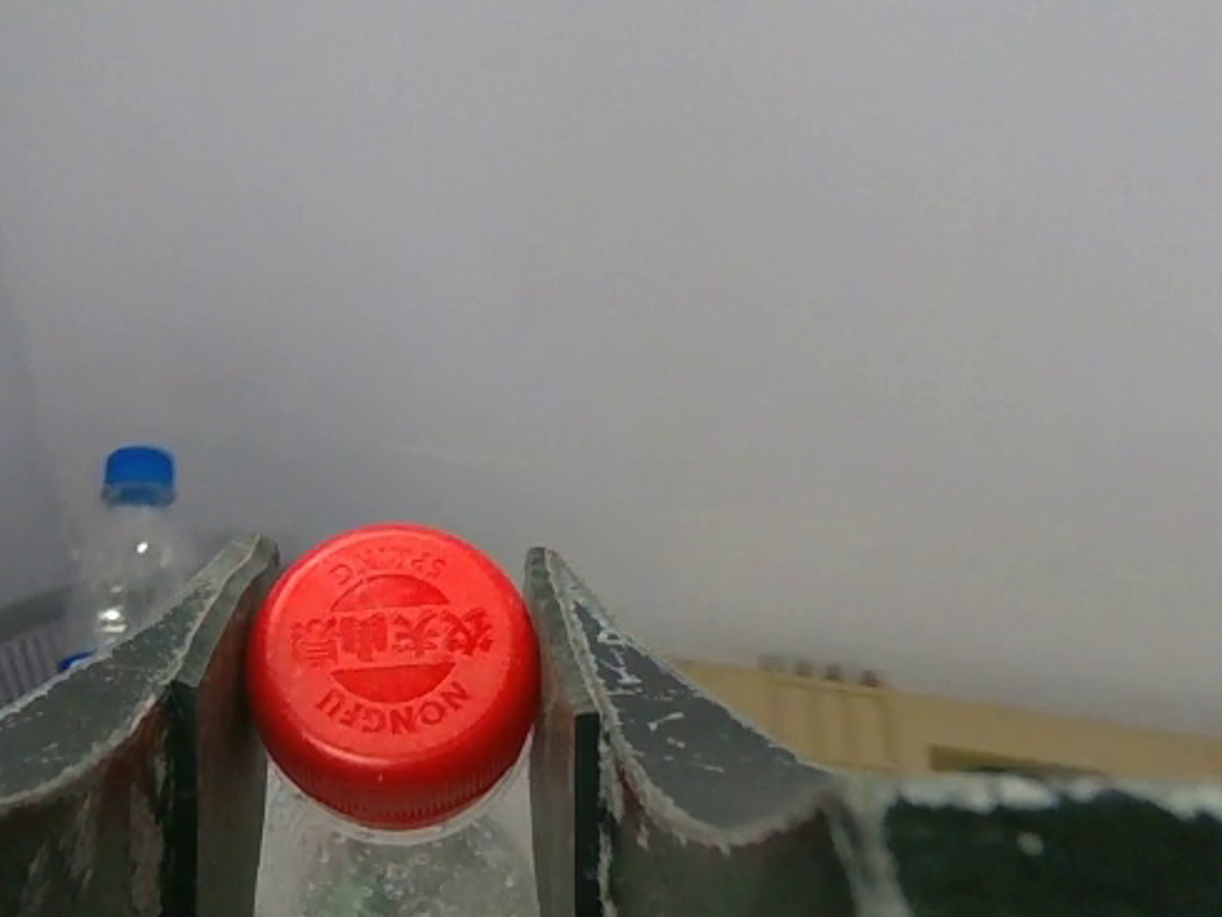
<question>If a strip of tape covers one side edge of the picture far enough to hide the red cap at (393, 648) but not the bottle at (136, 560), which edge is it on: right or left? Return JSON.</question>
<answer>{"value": "right"}</answer>
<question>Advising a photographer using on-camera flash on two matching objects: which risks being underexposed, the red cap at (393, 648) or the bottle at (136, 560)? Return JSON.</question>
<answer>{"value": "the bottle"}</answer>
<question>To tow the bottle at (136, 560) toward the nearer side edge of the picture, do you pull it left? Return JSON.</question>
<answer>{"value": "yes"}</answer>
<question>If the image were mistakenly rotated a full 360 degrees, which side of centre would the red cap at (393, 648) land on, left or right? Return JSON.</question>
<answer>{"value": "left"}</answer>
